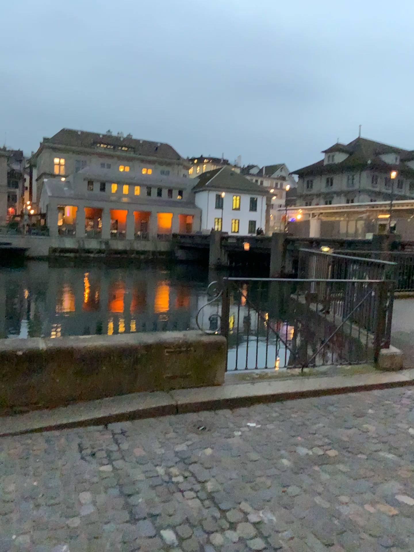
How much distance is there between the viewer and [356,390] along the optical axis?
4609mm

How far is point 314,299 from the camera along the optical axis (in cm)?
498

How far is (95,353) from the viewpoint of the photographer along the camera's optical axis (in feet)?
13.1

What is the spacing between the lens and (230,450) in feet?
10.3

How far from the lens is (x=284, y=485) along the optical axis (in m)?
2.67

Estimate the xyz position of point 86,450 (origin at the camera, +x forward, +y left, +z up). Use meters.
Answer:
(3.07, 0.81, -1.22)

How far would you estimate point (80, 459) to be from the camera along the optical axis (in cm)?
295

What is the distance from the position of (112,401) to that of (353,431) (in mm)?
1991

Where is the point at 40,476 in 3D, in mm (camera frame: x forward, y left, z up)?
(2707, 979, -1225)

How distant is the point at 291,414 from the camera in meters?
3.87

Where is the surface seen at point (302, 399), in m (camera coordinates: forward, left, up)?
(4.29, -0.90, -1.21)

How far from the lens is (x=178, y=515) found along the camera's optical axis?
2.34 meters

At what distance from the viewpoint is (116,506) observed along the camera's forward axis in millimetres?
2402

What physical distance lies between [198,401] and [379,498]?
1.86 meters

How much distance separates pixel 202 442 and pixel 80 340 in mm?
1389

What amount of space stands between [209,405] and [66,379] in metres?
1.26

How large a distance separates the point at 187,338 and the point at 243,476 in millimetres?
1696
